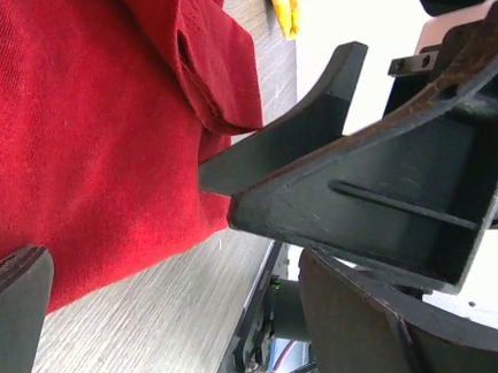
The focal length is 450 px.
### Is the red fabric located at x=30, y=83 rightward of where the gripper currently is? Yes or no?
No

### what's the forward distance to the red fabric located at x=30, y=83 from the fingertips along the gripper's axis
3.2 cm.

